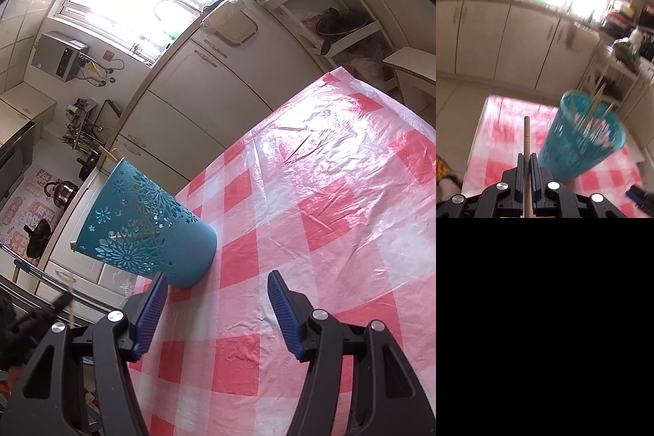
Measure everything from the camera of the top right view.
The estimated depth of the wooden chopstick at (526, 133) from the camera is 139 mm.
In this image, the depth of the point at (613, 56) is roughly 909 mm.
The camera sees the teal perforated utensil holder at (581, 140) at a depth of 190 mm.
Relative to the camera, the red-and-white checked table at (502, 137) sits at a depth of 316 mm.
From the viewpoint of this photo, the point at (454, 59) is 992 mm away.
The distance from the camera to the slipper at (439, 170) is 432 mm.
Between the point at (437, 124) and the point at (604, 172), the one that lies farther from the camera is the point at (437, 124).
